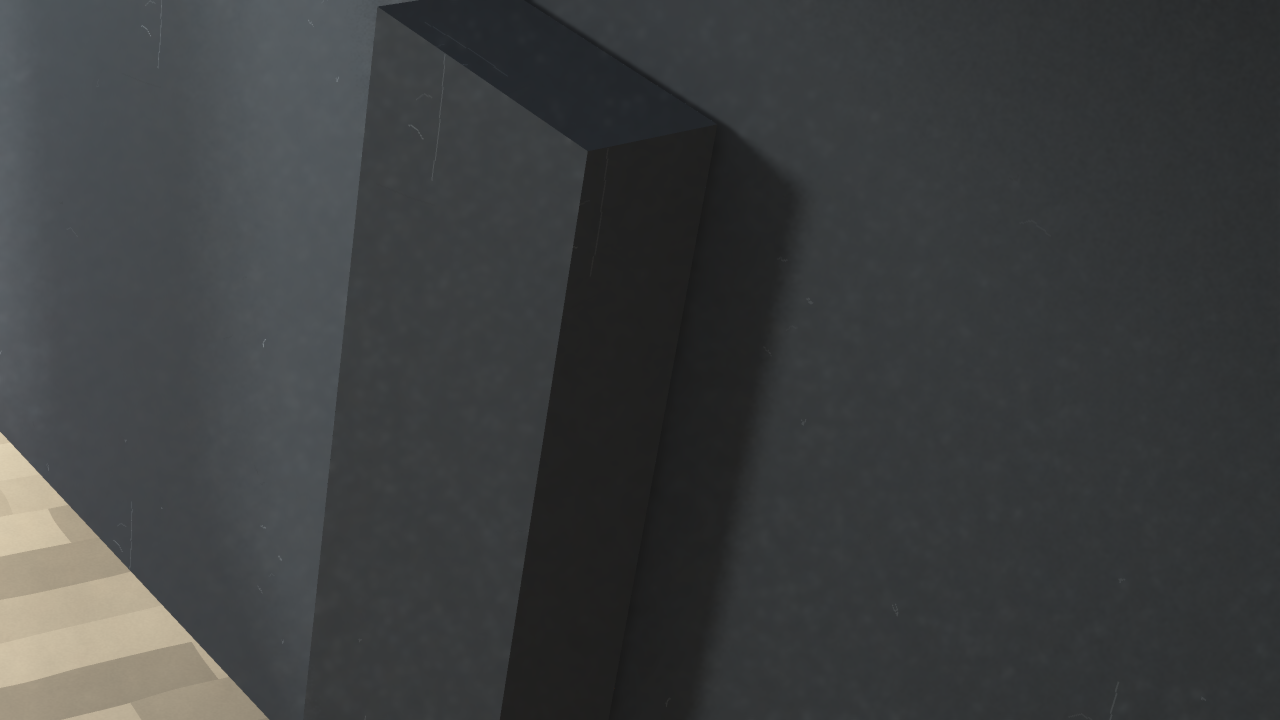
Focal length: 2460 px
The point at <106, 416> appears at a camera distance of 56.1 centimetres.
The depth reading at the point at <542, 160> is 36.5 centimetres.
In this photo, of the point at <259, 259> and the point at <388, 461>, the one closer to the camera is the point at <388, 461>.
